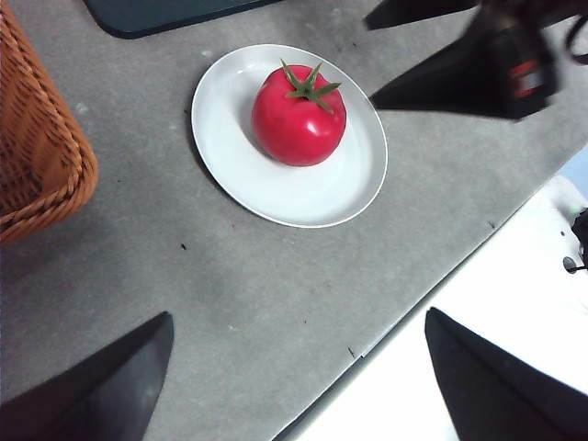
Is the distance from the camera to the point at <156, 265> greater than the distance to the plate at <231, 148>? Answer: no
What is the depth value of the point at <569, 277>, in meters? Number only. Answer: 0.460
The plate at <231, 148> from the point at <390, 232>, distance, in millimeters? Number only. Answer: 169
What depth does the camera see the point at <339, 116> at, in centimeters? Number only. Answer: 36.1
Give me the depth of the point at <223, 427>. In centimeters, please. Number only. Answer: 29.1
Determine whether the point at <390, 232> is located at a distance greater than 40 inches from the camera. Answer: no
